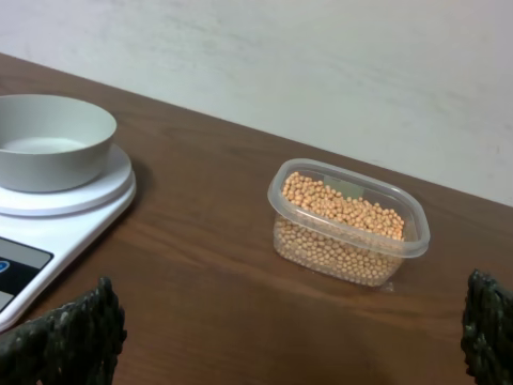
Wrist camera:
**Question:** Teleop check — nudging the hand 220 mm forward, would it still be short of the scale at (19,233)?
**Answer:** no

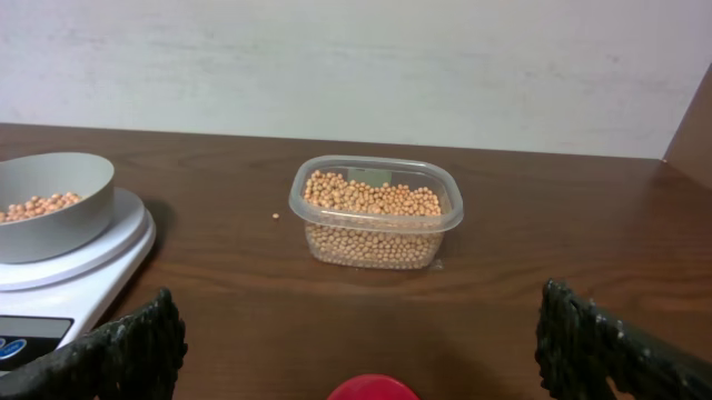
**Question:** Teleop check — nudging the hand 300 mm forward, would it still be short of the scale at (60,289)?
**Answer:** no

